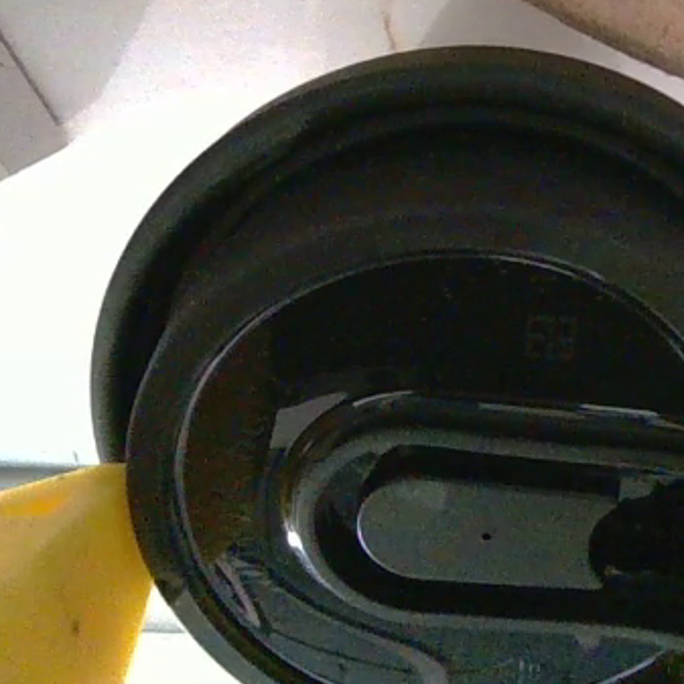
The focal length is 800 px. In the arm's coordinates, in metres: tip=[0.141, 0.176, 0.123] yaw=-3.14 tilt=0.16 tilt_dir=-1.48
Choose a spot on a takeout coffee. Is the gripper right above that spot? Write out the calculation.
Takeout coffee: pixel (480, 406)
Spot straight below the gripper: (466, 508)
Offset right in the picture ≈ 0.002 m
Offset up in the picture ≈ 0.021 m
Picture right, in the arm's axes = (cos(yaw), sin(yaw)) = (cos(-3.14), sin(-3.14)) = (-1.000, -0.002)
Picture up, in the arm's axes = (-sin(yaw), cos(yaw)) = (0.002, -1.000)
Move = offset right * picture right + offset up * picture up = 0.002 * (-1.000, -0.002) + 0.021 * (0.002, -1.000) = (-0.002, -0.021) m
Goal = tip + move = (0.141, 0.176) + (-0.002, -0.021) = (0.139, 0.155) m
Distance to move = sqrt((-0.002)^2 + (-0.021)^2) = 0.021 m
Lined up (within 0.02 m)? 0.021 >= 0.02, so no
